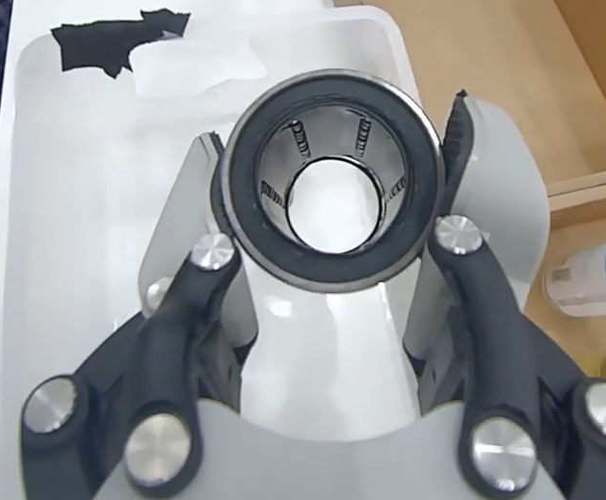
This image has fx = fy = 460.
Estimate how far from the lens point x=384, y=306 is. Answer in meters. No need to be exact. Answer in a sentence.
The distance from the camera to point x=384, y=306 is 0.30 meters.
Which of these two is further from the camera: point x=65, y=246, point x=26, y=158? Answer in a sentence.
Depth comparison of point x=65, y=246 and point x=26, y=158: the farther is point x=65, y=246.
Measure point x=312, y=331 to point x=64, y=454, straight line. Answer in meters. No need to be exact. Answer in a sentence.
distance from point x=312, y=331 to point x=64, y=454 is roughly 0.23 meters
Is the gap between the camera and point x=312, y=331 smaller than 0.1 meters?
Nope
